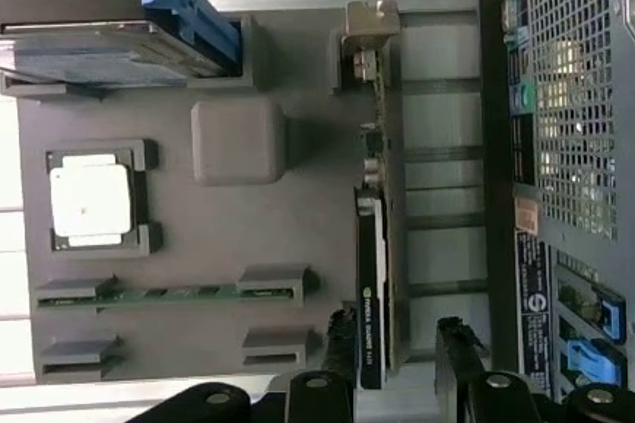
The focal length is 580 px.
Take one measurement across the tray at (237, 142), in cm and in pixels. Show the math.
Actual size: about 18.7 cm
Edges: (23, 207), (353, 187)
Apparent size = sqrt((353 - 23)^2 + (207 - 187)^2) = 331 px
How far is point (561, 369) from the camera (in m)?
0.32
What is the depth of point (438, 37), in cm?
33.5
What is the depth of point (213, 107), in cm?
18.9
